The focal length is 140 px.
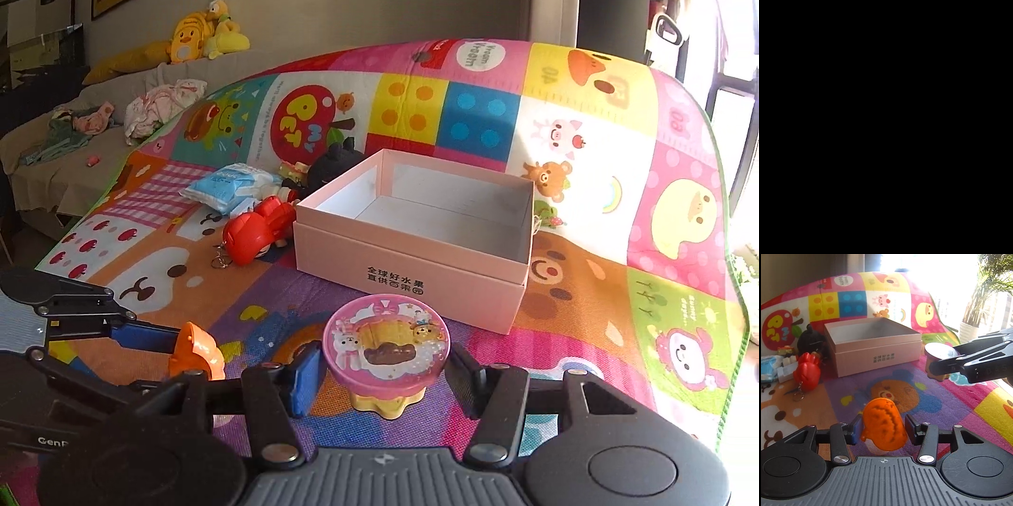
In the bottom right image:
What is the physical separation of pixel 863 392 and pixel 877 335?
0.923ft

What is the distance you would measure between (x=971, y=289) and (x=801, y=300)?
1.863 metres

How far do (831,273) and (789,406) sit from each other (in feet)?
3.149

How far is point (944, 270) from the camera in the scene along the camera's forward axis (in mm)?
1593

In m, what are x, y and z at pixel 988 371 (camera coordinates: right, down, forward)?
(0.088, -0.008, 0.103)

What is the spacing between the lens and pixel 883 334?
466mm

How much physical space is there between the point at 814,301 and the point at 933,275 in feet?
7.377

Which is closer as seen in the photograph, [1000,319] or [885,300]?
[885,300]

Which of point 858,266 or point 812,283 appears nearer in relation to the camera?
point 812,283

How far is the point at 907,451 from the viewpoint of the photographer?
15.9 centimetres

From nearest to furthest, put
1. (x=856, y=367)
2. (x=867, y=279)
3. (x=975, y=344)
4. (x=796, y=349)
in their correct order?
(x=975, y=344) → (x=856, y=367) → (x=796, y=349) → (x=867, y=279)

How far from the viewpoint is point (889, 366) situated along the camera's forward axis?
0.319 metres

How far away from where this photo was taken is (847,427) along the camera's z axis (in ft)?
0.326

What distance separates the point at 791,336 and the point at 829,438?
0.412 metres

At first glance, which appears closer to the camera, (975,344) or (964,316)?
(975,344)

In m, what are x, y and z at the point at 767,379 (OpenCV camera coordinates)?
(-0.255, -0.002, 0.231)

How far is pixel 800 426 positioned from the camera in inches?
6.88

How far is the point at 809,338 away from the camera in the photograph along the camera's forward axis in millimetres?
317

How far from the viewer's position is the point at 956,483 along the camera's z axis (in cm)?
4.2

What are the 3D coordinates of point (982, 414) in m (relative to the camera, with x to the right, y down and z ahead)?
(0.165, 0.059, 0.206)

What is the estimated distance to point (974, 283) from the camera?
1.239 meters

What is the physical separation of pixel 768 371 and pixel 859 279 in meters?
0.440

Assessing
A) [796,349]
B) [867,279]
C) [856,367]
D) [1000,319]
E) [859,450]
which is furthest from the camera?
[1000,319]
